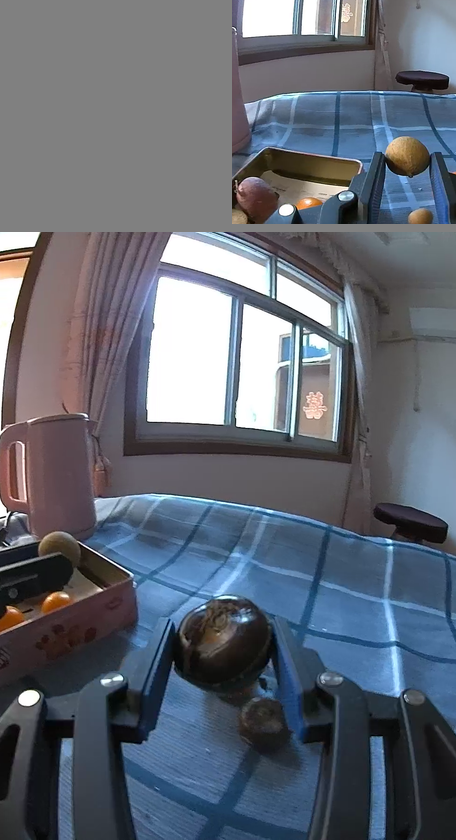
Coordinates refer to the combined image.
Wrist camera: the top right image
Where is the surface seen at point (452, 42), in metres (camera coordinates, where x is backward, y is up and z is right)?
(-2.130, 0.883, 1.306)

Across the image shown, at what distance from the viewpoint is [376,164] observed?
0.104 metres

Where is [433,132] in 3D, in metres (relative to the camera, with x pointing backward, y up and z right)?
(-0.388, -0.043, 0.184)

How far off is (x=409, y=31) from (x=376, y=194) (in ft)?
8.827

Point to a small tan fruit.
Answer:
(420, 219)

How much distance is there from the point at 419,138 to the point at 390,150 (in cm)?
28.1

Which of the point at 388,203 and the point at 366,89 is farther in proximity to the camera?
the point at 366,89

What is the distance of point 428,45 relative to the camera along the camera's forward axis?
2314 mm

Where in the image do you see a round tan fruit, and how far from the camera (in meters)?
(407, 156), 0.107 meters

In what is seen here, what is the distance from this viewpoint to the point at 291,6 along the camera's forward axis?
137.3 cm

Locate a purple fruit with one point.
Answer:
(256,196)

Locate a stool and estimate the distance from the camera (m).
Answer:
(422, 78), 1.979 m

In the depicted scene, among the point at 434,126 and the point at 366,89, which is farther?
the point at 366,89

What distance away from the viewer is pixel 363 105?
1.487ft

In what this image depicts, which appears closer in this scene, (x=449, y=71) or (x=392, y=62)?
(x=449, y=71)

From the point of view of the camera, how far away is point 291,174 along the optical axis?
28.1 cm

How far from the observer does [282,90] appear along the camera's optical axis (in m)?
1.383

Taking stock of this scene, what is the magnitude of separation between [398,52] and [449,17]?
2.760ft

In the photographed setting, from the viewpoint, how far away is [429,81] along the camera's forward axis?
1.963 metres

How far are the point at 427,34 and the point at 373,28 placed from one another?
70.1 centimetres

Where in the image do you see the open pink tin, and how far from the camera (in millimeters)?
[312, 164], 263 millimeters

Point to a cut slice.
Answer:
(234, 220)

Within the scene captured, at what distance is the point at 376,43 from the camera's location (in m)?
2.411
